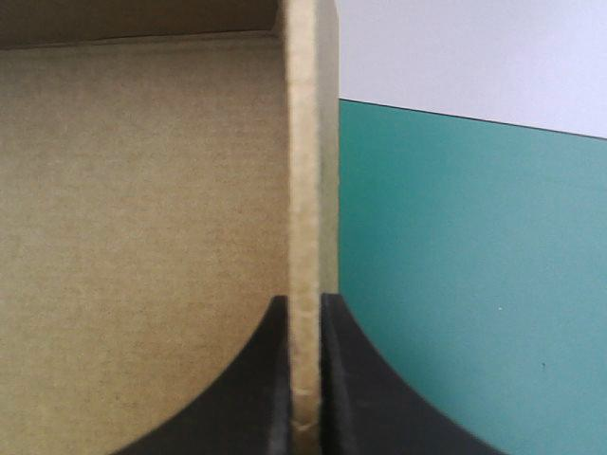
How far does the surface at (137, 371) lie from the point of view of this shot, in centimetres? Approximately 18.1 cm.
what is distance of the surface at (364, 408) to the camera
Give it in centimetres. Approximately 7.2 cm.
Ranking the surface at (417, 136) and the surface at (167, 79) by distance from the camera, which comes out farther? The surface at (417, 136).
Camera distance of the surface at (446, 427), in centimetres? Approximately 6.6 cm.
